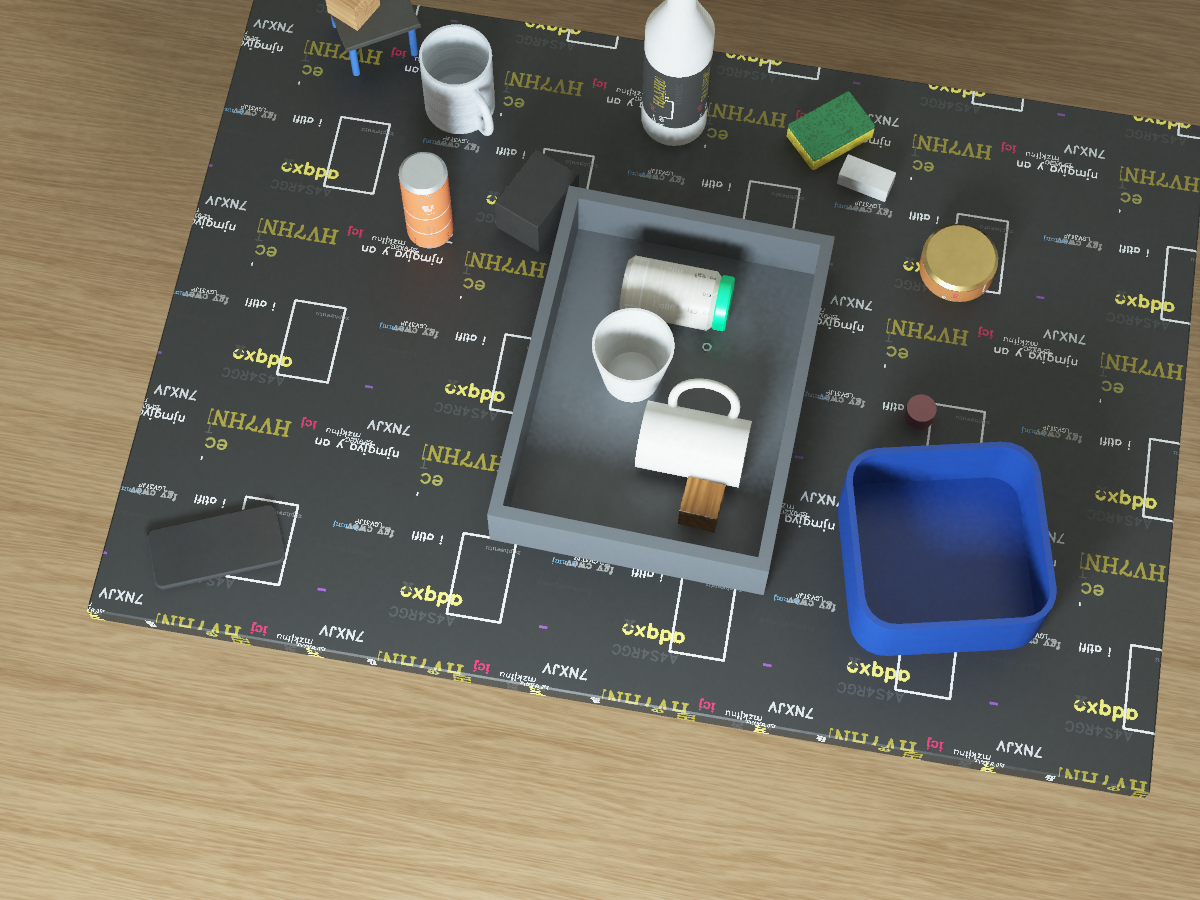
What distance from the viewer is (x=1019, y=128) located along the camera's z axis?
2690mm

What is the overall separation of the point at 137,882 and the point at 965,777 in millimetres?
1125

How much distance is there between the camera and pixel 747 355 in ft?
8.446

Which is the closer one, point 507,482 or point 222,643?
point 507,482

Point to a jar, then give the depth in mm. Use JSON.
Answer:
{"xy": [678, 293], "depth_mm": 2530}

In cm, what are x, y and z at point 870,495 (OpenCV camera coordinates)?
(29.4, 4.9, 251.2)

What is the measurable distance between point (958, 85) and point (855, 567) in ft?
4.566

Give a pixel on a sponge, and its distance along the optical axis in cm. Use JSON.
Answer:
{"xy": [830, 130], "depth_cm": 265.6}

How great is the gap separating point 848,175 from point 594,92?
12.40 inches

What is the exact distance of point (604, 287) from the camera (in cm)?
260.5

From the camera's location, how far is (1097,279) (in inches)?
103.01

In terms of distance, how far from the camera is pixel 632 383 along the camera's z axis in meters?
2.473

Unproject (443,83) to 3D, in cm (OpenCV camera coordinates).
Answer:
(-17.5, -41.0, 258.7)

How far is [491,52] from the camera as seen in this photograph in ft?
8.540

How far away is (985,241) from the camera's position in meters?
2.594

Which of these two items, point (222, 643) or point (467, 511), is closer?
point (467, 511)

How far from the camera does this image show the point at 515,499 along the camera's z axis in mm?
2508

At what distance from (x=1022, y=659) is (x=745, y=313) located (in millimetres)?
492
